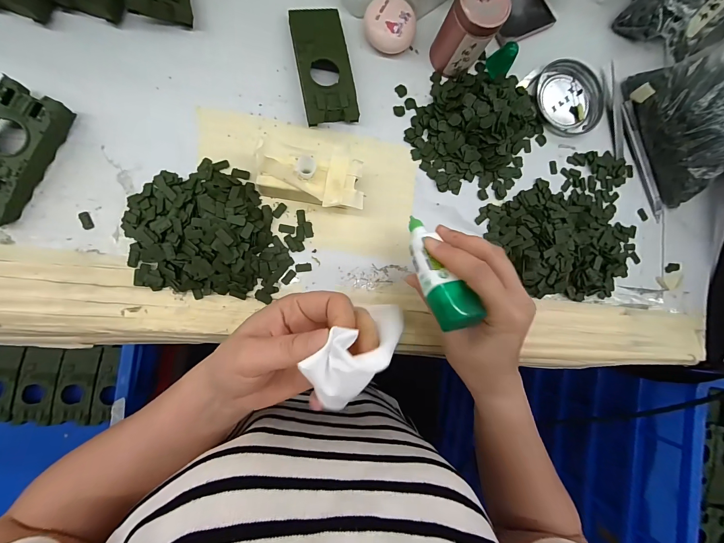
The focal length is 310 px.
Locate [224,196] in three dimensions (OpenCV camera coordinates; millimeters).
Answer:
(-115, -63, 257)

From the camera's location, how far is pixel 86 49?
0.259 meters

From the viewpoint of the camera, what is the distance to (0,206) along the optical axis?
0.232 meters

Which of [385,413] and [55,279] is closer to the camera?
[55,279]

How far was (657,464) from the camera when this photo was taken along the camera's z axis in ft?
1.283

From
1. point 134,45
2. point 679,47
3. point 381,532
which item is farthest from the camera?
point 679,47

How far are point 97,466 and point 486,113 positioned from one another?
439mm

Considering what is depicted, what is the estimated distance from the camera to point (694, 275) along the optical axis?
349 mm

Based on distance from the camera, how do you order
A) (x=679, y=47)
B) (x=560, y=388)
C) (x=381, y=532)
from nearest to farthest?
(x=381, y=532) → (x=679, y=47) → (x=560, y=388)

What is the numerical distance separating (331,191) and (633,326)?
1.113 ft

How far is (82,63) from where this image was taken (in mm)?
258

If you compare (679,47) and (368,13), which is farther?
(679,47)

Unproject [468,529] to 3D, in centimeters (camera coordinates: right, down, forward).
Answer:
(6.7, 16.3, 19.5)

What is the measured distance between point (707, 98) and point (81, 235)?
0.569 metres

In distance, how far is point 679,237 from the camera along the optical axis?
348 millimetres

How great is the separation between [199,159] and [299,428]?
244 millimetres

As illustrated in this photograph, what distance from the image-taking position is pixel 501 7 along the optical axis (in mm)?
250

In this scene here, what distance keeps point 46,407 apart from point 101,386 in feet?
0.223

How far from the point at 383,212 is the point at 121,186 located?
22.4 cm

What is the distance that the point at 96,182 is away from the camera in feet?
0.834

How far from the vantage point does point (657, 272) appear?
1.110 ft

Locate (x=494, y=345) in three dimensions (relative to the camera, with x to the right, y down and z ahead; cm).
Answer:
(9.4, 5.2, 21.9)

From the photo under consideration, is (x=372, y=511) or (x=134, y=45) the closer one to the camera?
(x=372, y=511)
